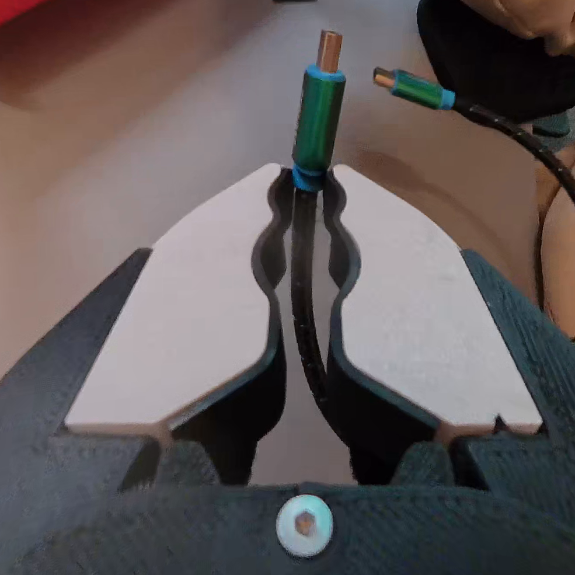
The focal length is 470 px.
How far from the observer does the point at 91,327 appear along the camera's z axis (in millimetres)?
81

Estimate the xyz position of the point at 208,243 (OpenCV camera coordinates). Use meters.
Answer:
(-0.016, -0.010, 0.097)

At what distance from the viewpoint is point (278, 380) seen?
7.8 cm

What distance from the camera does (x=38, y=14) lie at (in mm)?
233

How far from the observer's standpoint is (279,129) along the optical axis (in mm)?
280

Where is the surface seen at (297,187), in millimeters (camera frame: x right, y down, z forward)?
(3, -29, 130)

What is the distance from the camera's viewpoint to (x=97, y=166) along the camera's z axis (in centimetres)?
23.9

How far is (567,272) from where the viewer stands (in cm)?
32.6

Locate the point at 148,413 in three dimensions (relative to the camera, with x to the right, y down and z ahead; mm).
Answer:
(-19, 16, 70)

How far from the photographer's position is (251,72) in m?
0.277

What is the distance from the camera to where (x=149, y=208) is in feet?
0.811

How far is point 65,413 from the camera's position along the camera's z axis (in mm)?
70
